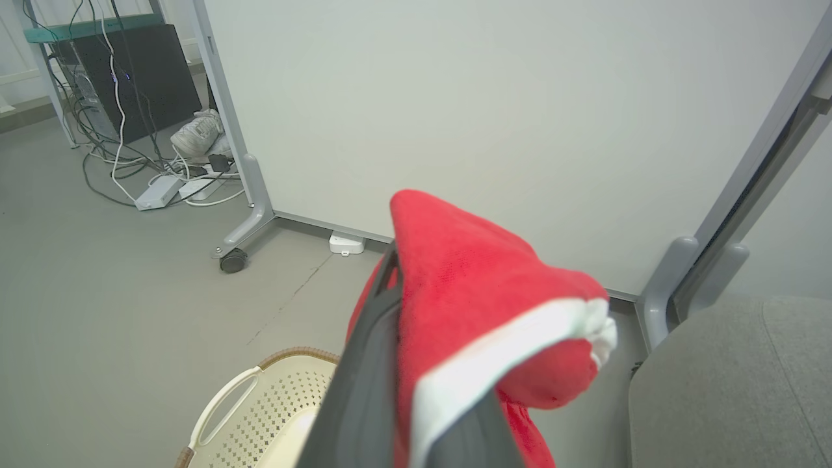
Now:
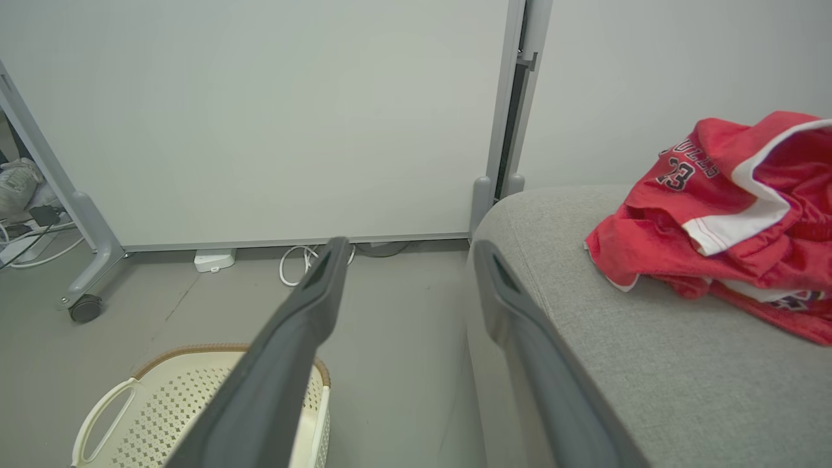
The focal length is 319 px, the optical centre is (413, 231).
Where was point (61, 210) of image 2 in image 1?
[232, 161]
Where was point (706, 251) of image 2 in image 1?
out of view
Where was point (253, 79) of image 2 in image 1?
[438, 72]
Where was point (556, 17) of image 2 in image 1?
out of view
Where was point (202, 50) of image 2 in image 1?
[394, 33]
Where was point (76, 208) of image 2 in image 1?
[244, 168]
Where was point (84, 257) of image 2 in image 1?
[241, 208]
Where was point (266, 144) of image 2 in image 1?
[431, 145]
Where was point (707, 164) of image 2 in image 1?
out of view
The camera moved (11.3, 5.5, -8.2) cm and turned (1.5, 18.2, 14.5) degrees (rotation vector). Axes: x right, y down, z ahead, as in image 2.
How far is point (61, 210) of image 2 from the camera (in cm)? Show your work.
In image 1: (232, 161)
Lens distortion: too large to triangulate
Depth ≈ 100.2 cm
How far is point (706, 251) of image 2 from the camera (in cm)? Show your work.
In image 1: out of view, so can't triangulate
Depth ≈ 23.0 cm
